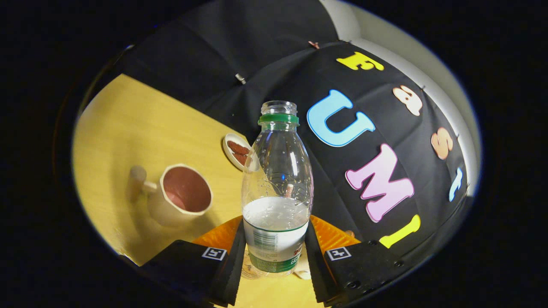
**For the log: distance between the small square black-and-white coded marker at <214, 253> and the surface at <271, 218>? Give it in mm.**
approximately 51 mm

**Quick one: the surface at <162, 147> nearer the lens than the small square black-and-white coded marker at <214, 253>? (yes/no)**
no

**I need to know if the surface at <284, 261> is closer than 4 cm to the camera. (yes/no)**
no

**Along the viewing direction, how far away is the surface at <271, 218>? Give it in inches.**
approximately 3.7 in

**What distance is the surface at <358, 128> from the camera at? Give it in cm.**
approximately 62.4 cm

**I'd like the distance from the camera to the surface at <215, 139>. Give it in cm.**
approximately 55.3 cm

